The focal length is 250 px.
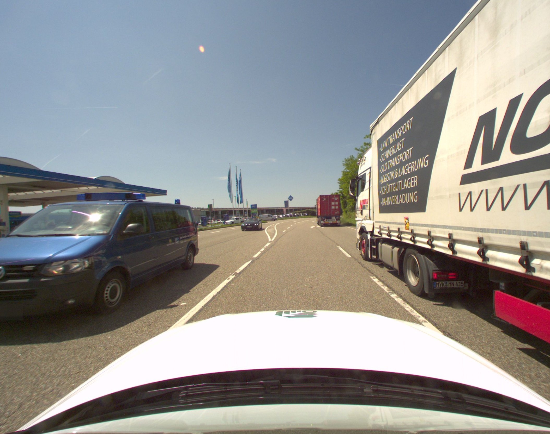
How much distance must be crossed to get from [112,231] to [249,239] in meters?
12.2

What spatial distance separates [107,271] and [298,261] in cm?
528

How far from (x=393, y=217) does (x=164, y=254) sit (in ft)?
17.2

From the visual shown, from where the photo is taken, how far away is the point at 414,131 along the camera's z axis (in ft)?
13.7

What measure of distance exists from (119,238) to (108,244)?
0.61 feet

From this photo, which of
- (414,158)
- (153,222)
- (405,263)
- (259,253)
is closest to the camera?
(414,158)

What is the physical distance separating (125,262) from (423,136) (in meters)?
5.54

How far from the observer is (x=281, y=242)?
1456 centimetres

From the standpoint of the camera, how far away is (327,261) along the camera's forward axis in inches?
324

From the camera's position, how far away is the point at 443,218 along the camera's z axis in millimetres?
3375

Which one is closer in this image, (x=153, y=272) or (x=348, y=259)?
(x=153, y=272)

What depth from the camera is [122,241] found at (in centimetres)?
474

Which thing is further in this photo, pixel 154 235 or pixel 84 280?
pixel 154 235

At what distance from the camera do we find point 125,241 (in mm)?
4810

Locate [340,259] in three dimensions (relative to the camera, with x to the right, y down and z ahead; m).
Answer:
(2.32, 1.47, 8.69)

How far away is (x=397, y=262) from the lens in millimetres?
5290

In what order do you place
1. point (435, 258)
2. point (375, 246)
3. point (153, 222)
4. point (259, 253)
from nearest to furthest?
point (435, 258) < point (153, 222) < point (375, 246) < point (259, 253)

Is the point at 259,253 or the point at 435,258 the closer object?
the point at 435,258

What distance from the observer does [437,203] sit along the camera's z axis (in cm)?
352

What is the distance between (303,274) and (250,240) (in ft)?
32.3

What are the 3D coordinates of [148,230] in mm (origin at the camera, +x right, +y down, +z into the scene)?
(-2563, 275, 5395)

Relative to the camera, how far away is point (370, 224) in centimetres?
743

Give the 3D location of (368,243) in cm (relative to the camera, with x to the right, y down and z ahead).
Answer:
(291, 81, 766)
